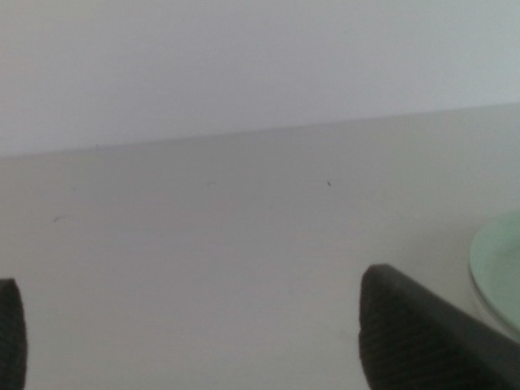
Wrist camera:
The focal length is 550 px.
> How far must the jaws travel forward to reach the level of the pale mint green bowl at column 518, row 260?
0.250 m
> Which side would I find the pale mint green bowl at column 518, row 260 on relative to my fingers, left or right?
right
